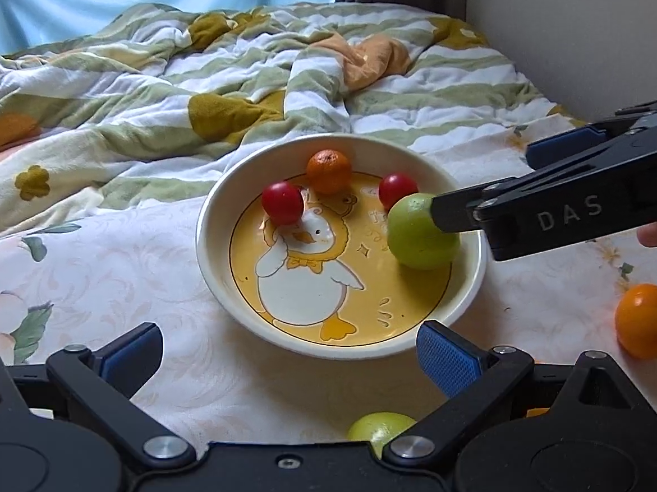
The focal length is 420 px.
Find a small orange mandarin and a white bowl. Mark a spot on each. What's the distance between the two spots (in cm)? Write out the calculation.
Small orange mandarin: at (327, 170), depth ≈ 31.3 cm
White bowl: at (234, 195), depth ≈ 31.0 cm
Offset across the image ≈ 7.3 cm
Depth offset = 31.3 − 31.0 = 0.3 cm
Distance = √(offset across the image² + depth offset²) = √(7.3² + 0.3²) = 7.3 cm
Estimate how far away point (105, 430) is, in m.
0.065
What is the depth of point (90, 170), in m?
0.626
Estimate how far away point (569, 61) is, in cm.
79.9
